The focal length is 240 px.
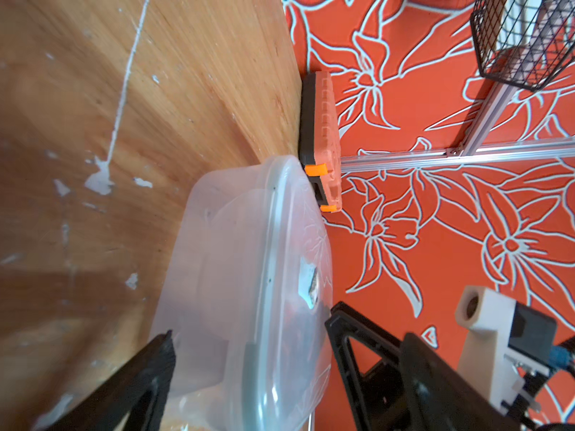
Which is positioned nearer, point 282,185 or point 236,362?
point 236,362

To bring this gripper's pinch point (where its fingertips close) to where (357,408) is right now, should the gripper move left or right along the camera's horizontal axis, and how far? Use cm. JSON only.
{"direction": "right", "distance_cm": 4.9}

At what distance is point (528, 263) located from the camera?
54.6cm

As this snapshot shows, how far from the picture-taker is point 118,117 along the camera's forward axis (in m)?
0.104

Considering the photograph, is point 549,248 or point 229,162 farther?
point 549,248

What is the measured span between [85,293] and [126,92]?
82 mm

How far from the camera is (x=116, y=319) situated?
103 millimetres

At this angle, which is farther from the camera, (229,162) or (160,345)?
(229,162)

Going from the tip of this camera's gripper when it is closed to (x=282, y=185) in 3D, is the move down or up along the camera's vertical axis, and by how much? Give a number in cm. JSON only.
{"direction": "up", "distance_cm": 6.2}

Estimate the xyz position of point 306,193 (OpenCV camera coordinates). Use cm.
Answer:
(1.2, -1.4, 15.5)

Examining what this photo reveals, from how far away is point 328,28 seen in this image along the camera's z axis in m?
0.415

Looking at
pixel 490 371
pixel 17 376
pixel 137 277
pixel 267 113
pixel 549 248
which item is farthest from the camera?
pixel 549 248

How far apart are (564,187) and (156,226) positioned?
85.1 cm

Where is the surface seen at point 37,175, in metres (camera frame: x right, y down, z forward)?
(-0.081, -0.012, 0.077)

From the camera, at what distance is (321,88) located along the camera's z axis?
1.474ft

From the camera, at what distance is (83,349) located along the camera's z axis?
9.0 cm

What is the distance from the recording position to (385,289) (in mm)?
613

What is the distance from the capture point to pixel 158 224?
0.411 feet

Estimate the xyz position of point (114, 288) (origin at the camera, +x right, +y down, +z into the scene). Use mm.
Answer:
(-73, 29, 102)

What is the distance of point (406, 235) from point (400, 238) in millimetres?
15

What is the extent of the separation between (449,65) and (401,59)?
9.3 centimetres

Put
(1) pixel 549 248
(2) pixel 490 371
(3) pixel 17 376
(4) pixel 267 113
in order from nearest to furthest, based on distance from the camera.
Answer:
(3) pixel 17 376 → (2) pixel 490 371 → (4) pixel 267 113 → (1) pixel 549 248

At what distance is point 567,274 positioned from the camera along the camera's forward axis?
0.521 metres

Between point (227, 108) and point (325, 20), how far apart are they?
329mm

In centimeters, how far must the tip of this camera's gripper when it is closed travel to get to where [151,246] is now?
7.8

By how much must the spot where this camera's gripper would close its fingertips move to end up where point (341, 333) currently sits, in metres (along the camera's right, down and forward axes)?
(0.041, 0.034, 0.086)

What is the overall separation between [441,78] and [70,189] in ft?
1.983
